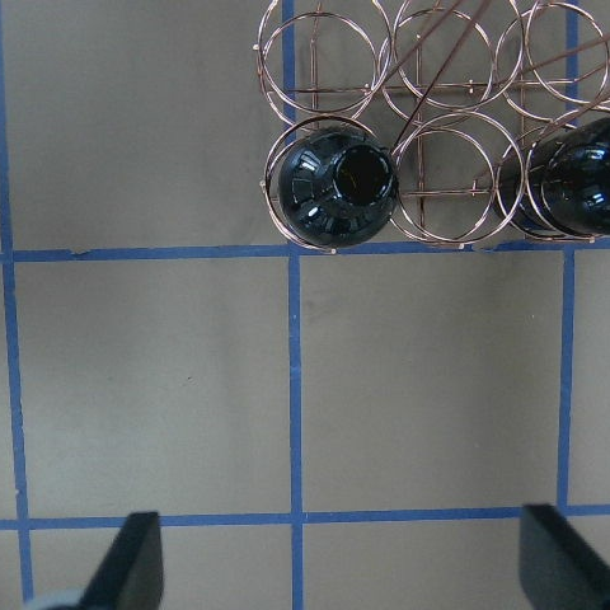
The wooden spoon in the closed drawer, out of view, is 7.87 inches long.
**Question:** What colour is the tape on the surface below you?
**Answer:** Blue

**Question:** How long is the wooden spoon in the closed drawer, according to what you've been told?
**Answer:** The wooden spoon is 7.87 inches long.

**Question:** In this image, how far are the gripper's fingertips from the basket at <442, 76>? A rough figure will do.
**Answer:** About 43 centimetres.

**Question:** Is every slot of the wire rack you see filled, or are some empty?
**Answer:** Some of the rack's slots are empty.

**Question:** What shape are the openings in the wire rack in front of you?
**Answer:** The openings in the wire rack are round.

